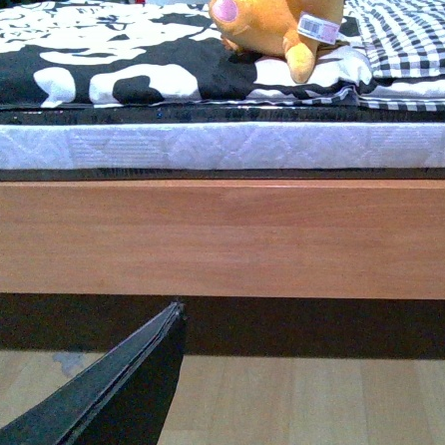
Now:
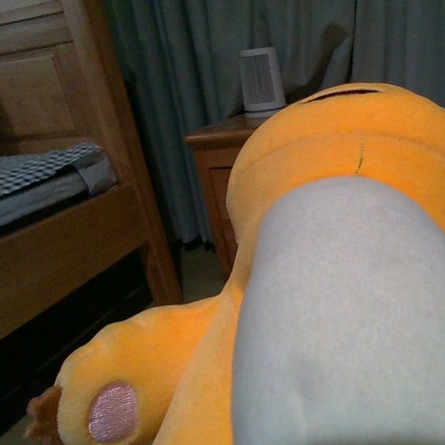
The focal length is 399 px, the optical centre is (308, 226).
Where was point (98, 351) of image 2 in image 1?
moved
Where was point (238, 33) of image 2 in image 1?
out of view
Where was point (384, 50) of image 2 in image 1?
out of view
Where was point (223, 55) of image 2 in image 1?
out of view
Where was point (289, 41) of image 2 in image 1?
out of view
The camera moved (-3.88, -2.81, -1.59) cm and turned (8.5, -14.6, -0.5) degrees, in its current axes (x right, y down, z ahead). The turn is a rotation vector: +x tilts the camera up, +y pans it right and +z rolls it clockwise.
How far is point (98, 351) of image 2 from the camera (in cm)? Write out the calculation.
Match in image 1: it moved, so can't triangulate
Estimated depth ≈ 11.3 cm
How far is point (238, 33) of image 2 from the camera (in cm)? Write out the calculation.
Match in image 1: out of view, so can't triangulate
Estimated depth ≈ 114.0 cm
